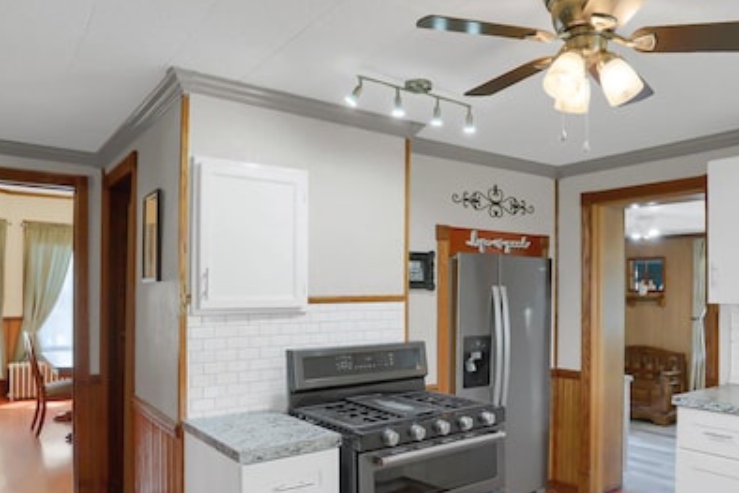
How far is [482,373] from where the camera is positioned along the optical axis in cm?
400

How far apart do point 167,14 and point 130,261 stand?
6.26 feet

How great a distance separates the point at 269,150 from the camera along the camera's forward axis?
3061mm

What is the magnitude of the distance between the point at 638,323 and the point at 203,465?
6.78m

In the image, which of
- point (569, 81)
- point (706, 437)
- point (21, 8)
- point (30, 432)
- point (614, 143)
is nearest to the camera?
point (569, 81)

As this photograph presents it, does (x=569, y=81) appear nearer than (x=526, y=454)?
Yes

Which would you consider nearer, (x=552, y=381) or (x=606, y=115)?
(x=606, y=115)

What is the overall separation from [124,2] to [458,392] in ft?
9.05

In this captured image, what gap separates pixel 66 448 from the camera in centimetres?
598

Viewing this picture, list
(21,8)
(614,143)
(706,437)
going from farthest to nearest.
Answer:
(614,143)
(706,437)
(21,8)

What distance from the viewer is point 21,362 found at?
865cm

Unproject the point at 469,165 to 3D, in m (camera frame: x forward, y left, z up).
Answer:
(4.20, -0.69, 0.54)

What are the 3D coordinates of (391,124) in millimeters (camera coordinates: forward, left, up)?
(3413, -131, 647)

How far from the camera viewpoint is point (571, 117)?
335 cm

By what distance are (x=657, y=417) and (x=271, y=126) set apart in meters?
5.68

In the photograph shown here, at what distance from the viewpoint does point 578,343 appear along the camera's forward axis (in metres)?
4.30

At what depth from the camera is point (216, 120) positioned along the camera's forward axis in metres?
2.93

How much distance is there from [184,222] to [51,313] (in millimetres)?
7000

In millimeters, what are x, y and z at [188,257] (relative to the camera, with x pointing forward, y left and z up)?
(2799, 763, -59)

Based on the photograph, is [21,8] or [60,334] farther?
[60,334]

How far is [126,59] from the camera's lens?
8.97ft

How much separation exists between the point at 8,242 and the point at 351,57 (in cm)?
762

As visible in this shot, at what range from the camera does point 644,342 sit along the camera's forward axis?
301 inches
